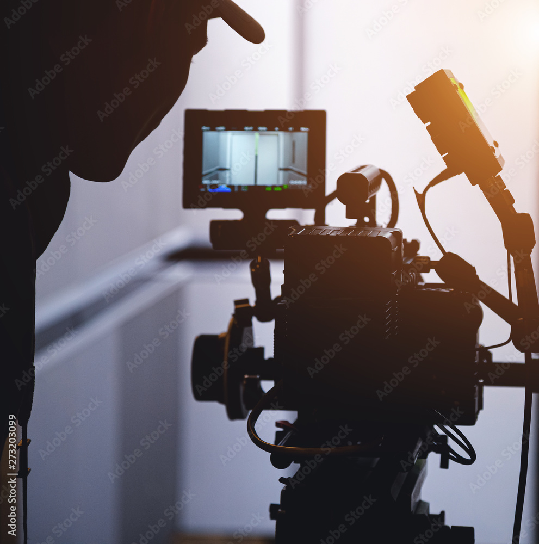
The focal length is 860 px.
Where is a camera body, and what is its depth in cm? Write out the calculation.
Location: (373, 331)
Edge pixels: (285, 262), (477, 412)
Size in pixels = √((477 − 285)² + (412 − 262)²) = 244 px
True size ≈ 21.4 cm
Depth = focal length × true size / size in pixels = 860 × 21.4 / 244 = 75.4 cm
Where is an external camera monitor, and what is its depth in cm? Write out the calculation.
Location: (254, 159)
Edge pixels: (183, 160), (324, 158)
Size in pixels = √((324 − 183)² + (160 − 158)²) = 141 px
True size ≈ 17.5 cm
Depth = focal length × true size / size in pixels = 860 × 17.5 / 141 = 106.7 cm
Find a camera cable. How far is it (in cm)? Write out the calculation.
Location: (298, 450)
Edge pixels: (248, 418), (371, 451)
Size in pixels = √((371 − 248)² + (451 − 418)²) = 127 px
True size ≈ 11.2 cm
Depth = focal length × true size / size in pixels = 860 × 11.2 / 127 = 75.8 cm
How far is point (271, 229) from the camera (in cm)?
102.7
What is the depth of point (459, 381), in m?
0.80
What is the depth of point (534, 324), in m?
0.81
